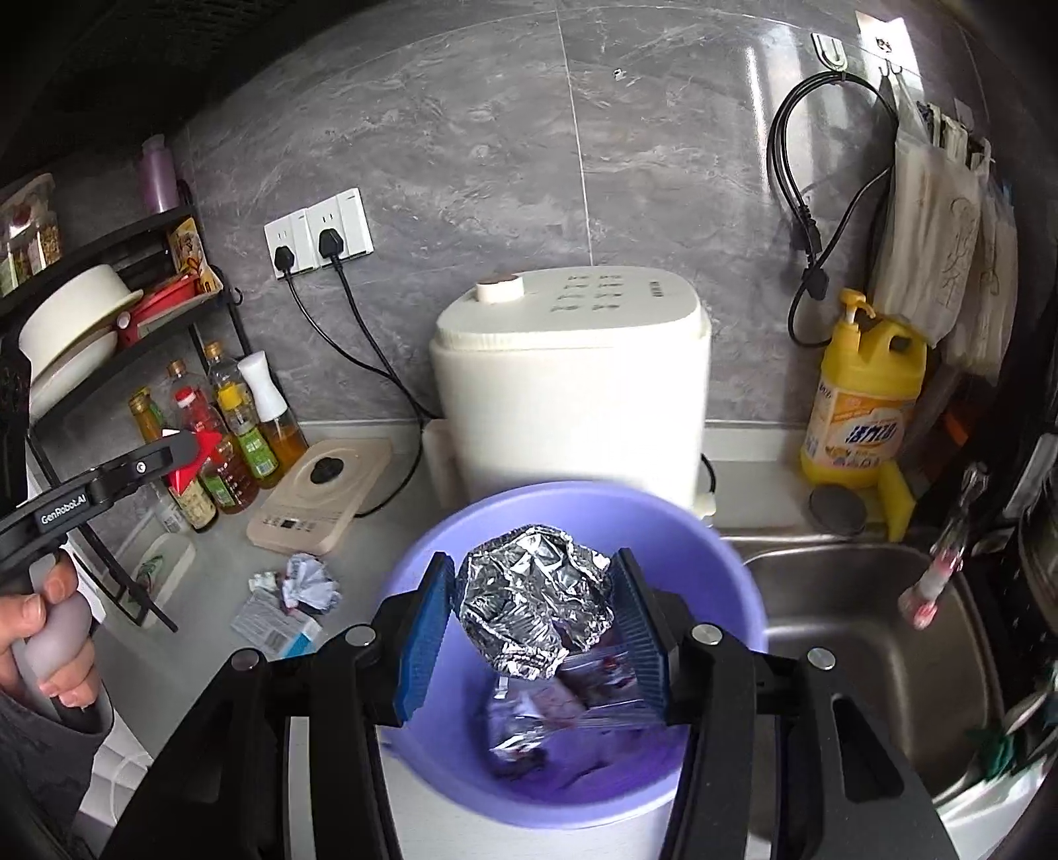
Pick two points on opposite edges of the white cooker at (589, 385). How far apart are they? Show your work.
Actual size ≈ 18.5 cm
Endpoints: (435, 379), (708, 390)
Size in the image = √((708 - 435)² + (390 - 379)²) = 273 px
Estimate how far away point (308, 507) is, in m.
0.48
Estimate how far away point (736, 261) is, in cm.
35.9
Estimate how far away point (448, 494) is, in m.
0.44
